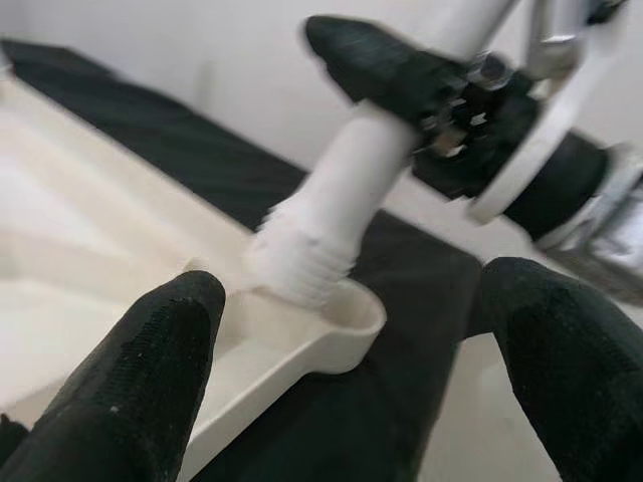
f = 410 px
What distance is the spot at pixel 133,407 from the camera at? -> 0.06 m
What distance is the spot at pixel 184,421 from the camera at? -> 0.07 m
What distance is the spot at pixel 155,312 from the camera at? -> 0.08 m
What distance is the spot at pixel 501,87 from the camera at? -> 0.14 m
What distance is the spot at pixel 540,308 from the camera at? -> 0.07 m
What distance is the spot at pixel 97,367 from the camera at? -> 0.06 m
